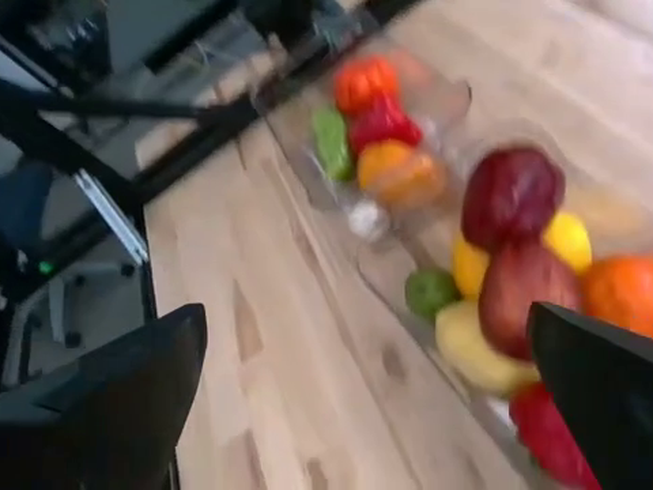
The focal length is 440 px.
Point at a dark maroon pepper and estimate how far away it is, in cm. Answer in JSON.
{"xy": [384, 123], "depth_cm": 46.3}
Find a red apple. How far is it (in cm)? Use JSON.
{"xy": [529, 276], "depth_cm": 26.5}
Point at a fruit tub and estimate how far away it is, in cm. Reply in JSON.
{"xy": [629, 229], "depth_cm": 36.0}
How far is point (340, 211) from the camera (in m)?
0.52
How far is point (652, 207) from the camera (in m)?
0.36
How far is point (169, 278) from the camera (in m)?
0.60
